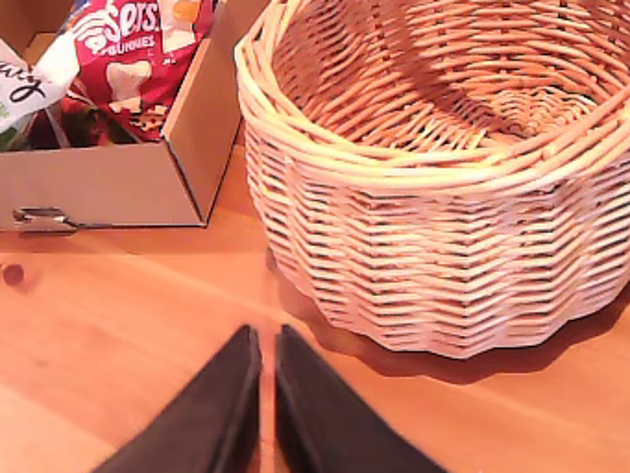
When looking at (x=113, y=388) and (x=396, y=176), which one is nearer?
(x=396, y=176)

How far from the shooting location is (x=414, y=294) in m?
0.314

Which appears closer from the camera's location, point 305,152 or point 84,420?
point 305,152

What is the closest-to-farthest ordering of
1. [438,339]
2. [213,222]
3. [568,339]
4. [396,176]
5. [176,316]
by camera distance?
[396,176] < [438,339] < [568,339] < [176,316] < [213,222]

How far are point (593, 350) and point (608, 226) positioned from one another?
0.261 feet

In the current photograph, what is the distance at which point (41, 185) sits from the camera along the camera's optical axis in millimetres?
449

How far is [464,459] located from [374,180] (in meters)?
0.131

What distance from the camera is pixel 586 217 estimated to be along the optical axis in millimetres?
293

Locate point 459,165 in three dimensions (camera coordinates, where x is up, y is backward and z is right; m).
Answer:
(0.023, -0.275, 0.047)

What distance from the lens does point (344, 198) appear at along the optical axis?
297mm

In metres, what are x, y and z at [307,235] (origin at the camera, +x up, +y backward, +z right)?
(0.000, -0.322, -0.003)

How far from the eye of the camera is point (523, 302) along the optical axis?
31.4 centimetres

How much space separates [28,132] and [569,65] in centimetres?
29.4

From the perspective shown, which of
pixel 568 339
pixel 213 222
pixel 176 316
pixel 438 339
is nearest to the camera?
pixel 438 339

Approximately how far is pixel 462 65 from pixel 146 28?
0.171 meters

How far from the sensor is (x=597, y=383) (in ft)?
1.163

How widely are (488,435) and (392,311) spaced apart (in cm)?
6.9

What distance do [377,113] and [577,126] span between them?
0.603 ft

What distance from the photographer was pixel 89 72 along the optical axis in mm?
442

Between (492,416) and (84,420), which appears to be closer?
(492,416)

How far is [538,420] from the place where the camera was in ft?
1.146

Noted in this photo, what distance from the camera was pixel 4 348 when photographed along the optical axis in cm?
42.5

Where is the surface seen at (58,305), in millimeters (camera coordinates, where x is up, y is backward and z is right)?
(-37, -435, -135)
